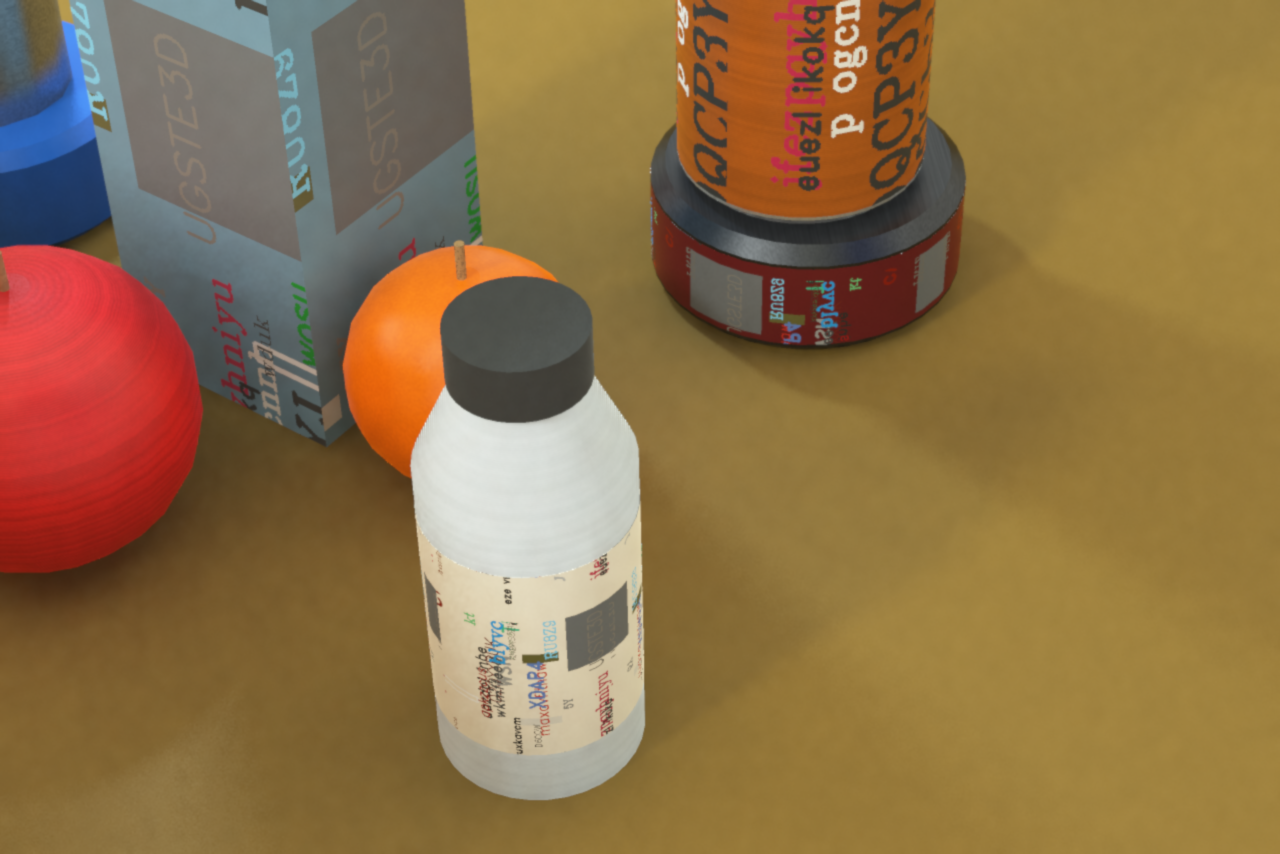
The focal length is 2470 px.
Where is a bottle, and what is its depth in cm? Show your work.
Location: (530, 547)
Opposite edges: (418, 541), (640, 534)
Size in the image = √((640 − 418)² + (541 − 534)²) = 222 px
True size ≈ 4.6 cm
Distance = focal length × true size ÷ size in the image = 2470 × 4.6 ÷ 222 = 51.2 cm
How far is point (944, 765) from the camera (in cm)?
54.9
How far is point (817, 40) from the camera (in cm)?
60.0
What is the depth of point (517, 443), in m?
0.485
